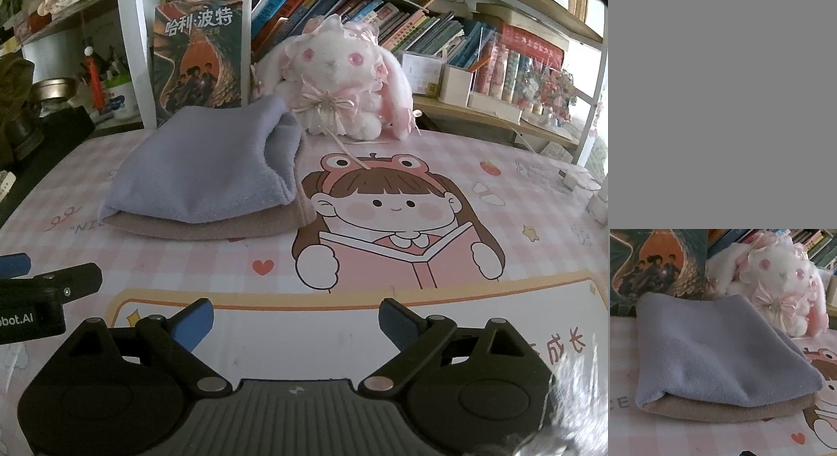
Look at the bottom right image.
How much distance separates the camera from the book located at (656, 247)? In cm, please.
38.8

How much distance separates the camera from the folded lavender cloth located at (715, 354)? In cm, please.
25.5

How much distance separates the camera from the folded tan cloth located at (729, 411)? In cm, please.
24.0

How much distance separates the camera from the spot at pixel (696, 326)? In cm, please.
30.3

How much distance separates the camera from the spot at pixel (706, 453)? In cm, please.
20.8

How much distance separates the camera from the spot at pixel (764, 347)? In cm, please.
27.9

